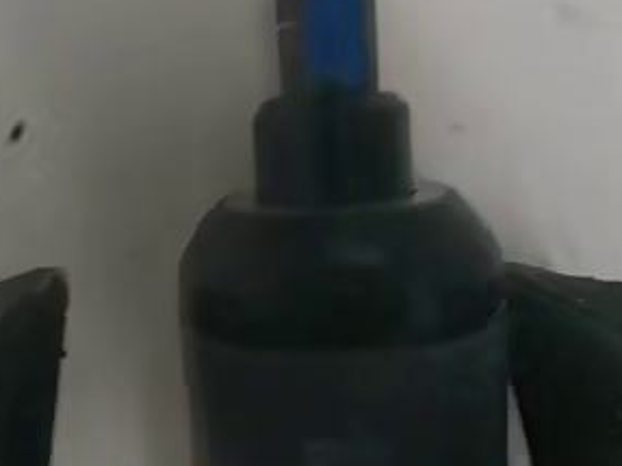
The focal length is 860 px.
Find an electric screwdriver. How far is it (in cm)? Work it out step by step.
Location: (345, 408)
Endpoints: (185, 337), (506, 337)
Size in pixels = 506 - 185 = 321 px
True size ~ 3.2 cm
Distance = focal length * true size / size in pixels = 860 * 3.2 / 321 = 8.6 cm
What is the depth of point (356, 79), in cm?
8.4
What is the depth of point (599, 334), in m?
0.078
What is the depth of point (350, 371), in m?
0.079
